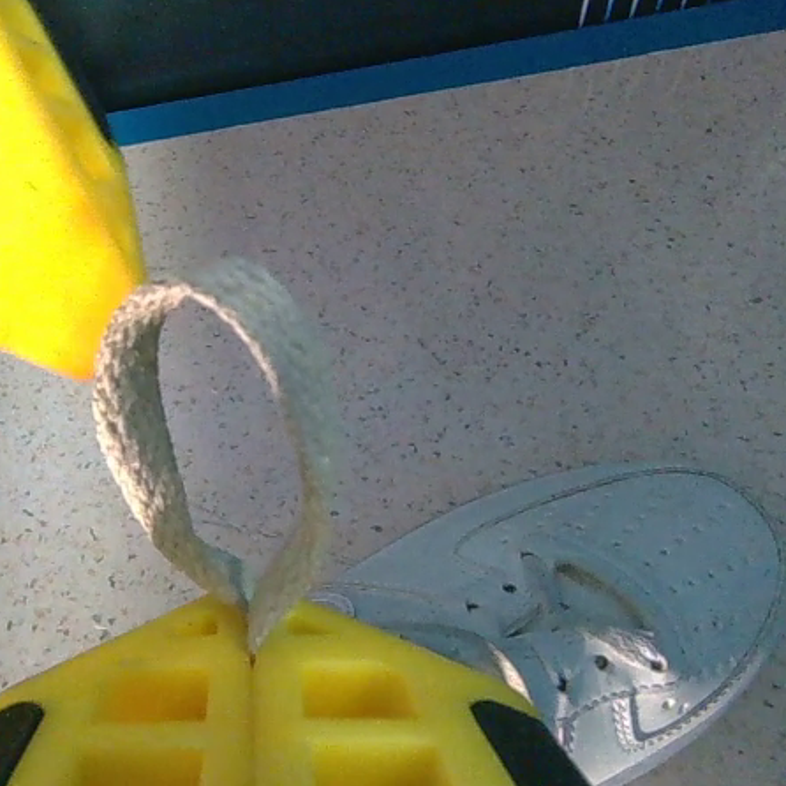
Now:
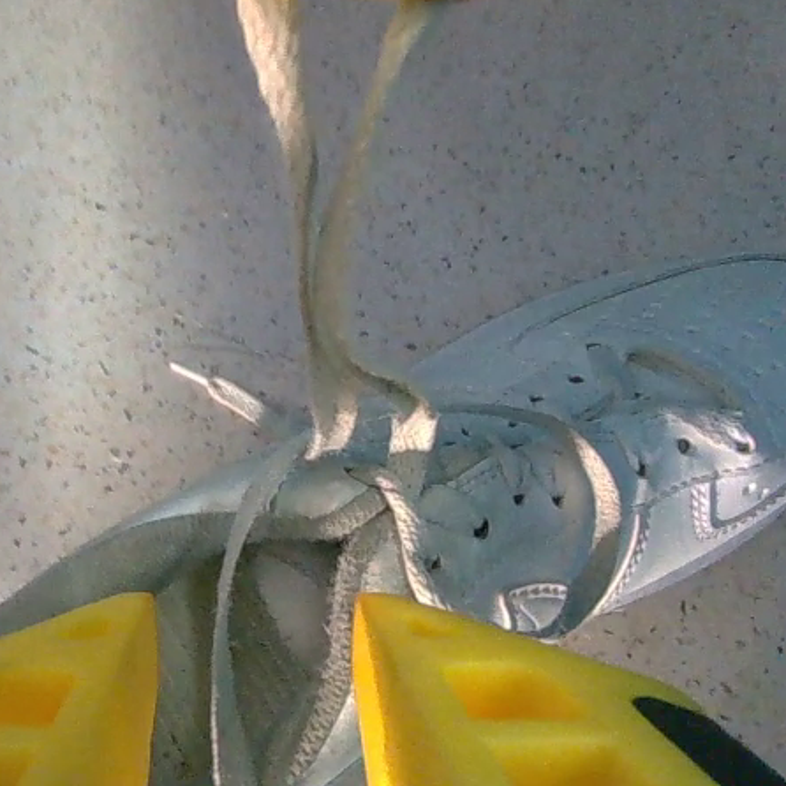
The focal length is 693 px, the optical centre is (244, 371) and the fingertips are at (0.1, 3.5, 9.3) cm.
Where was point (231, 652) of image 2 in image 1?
out of view
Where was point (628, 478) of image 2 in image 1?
[547, 694]
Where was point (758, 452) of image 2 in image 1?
[671, 670]
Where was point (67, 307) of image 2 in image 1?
[65, 473]
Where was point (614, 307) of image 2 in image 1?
[550, 513]
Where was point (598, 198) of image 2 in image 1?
[553, 391]
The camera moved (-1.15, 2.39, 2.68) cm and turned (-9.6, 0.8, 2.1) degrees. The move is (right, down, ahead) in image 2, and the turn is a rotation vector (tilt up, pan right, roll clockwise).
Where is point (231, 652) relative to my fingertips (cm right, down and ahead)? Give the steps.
In image 1: out of view, so can't triangulate
Depth by eye ≈ 14.6 cm
Right of the camera = (x − centre x) × depth / focal length = (231 − 244) × 14.6 / 693 = -0.3 cm
Down from the camera = (y − centre y) × depth / focal length = (652 − 371) × 14.6 / 693 = 5.9 cm
From the fingertips = (right, down, depth) − fingertips = (-0.3, 5.9, 14.6) − (0.1, 3.5, 9.3) = (-0.4, 2.4, 5.3) cm
Between the fingers? no
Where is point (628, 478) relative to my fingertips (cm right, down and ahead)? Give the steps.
In image 1: (547, 694)
Lens distortion: small
Without the rotation = (547, 694) rotated by (9.6, -0.8, -2.1) degrees = (527, 550)
Parallax in x = 527 − 628 = -101 px
Pixels from centre = 527 − 244 = 283 px
Depth = (focal length × move right − pixels from centre × move ahead) / parallax = (693 × (-1.15) − 283 × 2.68) / (-101) = (-796.95 − 758.44) / (-101) = -1555.39 / (-101) = 15.4 cm
Right of the camera = (x − centre x) × depth / focal length = (628 − 244) × 15.4 / 693 = 8.5 cm
Down from the camera = (y − centre y) × depth / focal length = (478 − 371) × 15.4 / 693 = 2.4 cm
From the fingertips = (right, down, depth) − fingertips = (8.5, 2.4, 15.4) − (0.1, 3.5, 9.3) = (8.4, -1.1, 6.1) cm
Between the fingers? no
